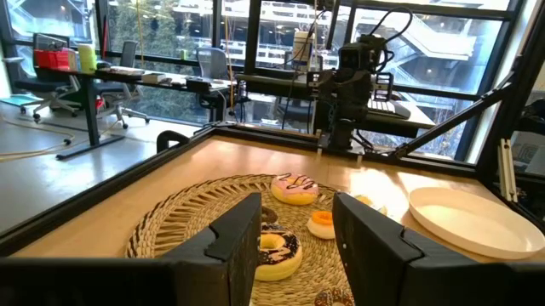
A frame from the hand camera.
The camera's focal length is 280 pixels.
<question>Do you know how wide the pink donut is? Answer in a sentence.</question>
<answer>Measured across, the pink donut comes to 8.6 centimetres.</answer>
